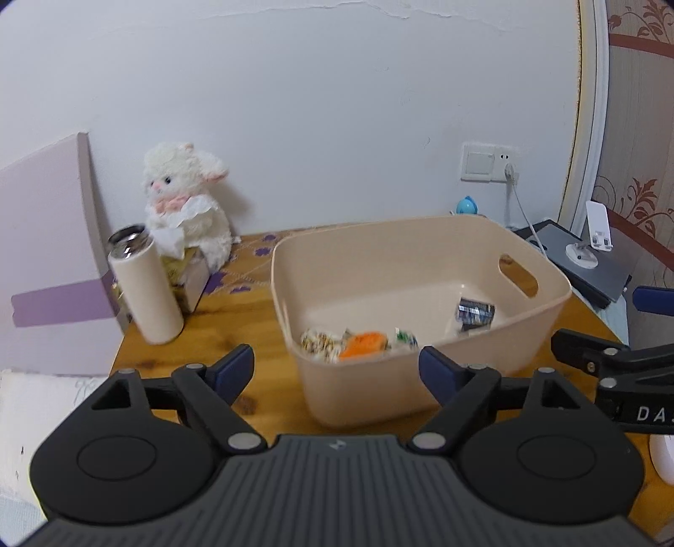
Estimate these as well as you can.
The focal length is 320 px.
From the lens, the spot at pixel (116, 343) is about 21.6 inches away.
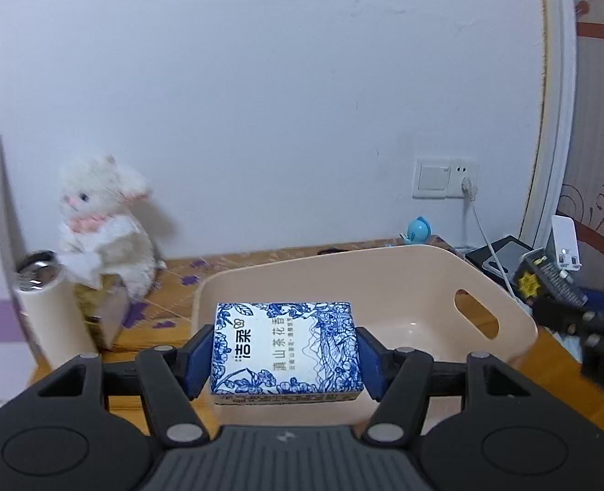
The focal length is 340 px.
From the lens, the spot at pixel (85, 27) is about 14.9 inches away.
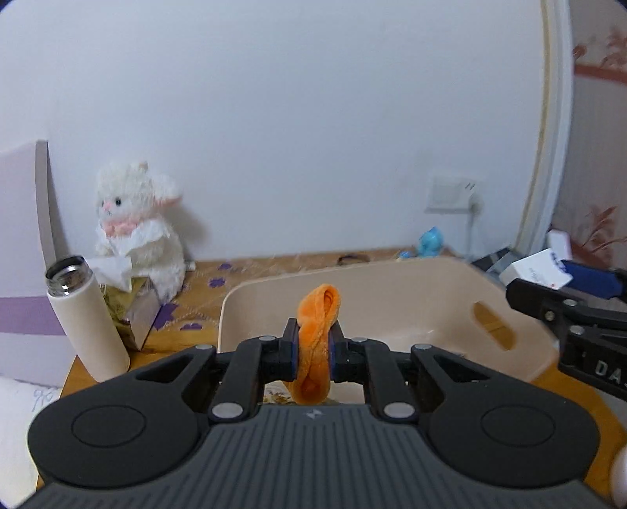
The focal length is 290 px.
From the lens, the spot at pixel (501, 261) is about 25.6 inches away.
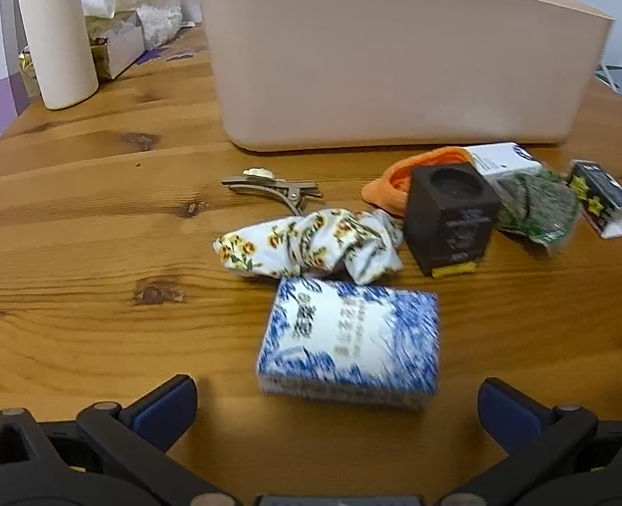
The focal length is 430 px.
From the lens, the spot at pixel (401, 501) is about 2.3 inches away.
